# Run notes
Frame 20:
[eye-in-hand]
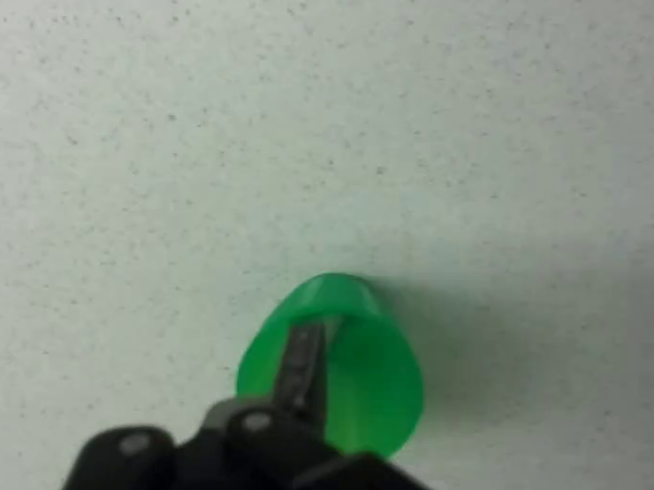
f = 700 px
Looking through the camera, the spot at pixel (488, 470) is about 0.386 m away.
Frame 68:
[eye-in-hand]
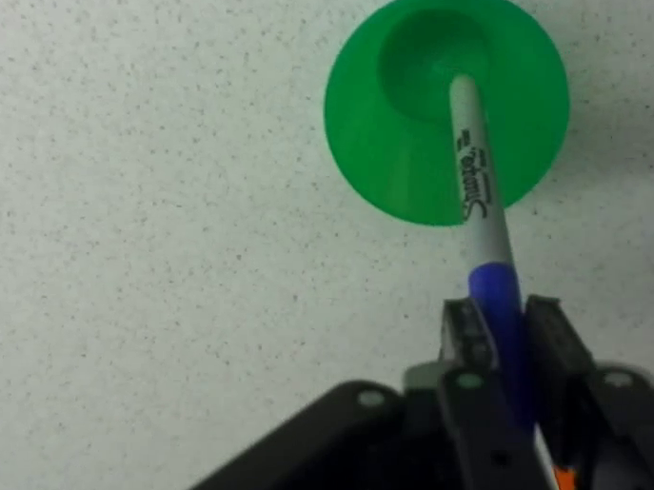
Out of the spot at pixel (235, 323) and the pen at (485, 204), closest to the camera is the pen at (485, 204).
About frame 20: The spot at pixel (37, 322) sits 0.374 m from the camera.
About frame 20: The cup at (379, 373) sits 0.287 m from the camera.
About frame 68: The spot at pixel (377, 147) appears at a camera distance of 0.236 m.
